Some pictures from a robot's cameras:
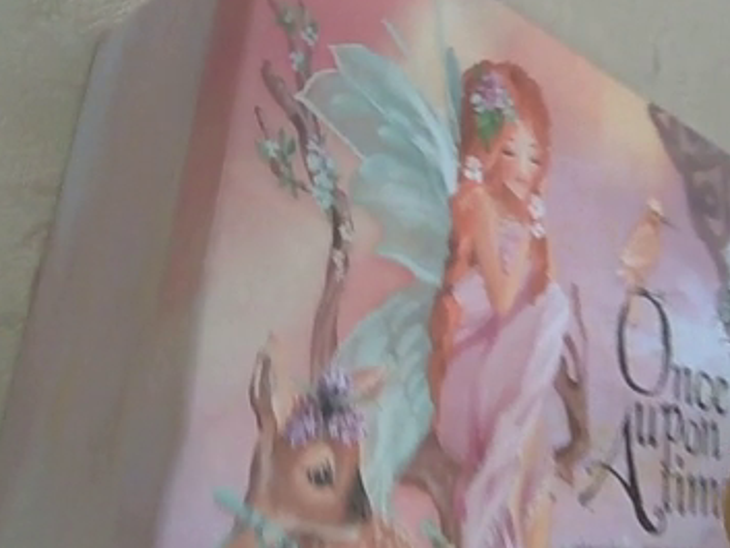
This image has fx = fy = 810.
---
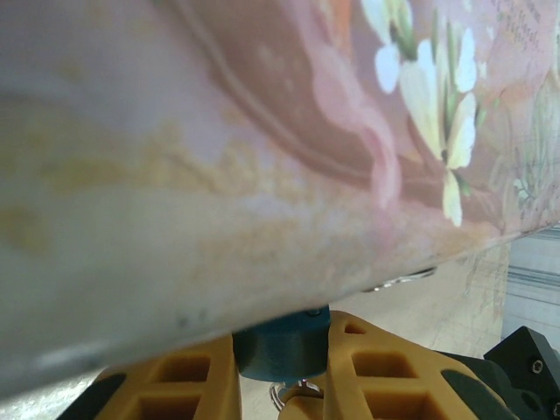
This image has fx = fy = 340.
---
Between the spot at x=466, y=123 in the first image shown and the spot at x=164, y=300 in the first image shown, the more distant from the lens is the spot at x=466, y=123 in the first image shown.
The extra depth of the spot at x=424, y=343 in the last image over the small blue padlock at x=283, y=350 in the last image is 21 cm.
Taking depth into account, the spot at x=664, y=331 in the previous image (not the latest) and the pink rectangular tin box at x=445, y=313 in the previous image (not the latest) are 9 cm apart.
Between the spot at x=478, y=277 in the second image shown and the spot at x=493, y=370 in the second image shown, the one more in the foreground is the spot at x=493, y=370 in the second image shown.
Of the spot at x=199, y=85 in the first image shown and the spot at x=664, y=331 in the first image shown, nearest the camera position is the spot at x=199, y=85 in the first image shown.
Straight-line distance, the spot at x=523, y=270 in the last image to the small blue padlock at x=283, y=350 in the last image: 58 cm.
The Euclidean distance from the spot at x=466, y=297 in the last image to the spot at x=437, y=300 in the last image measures 8 cm.
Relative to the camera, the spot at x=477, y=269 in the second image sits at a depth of 37 cm.
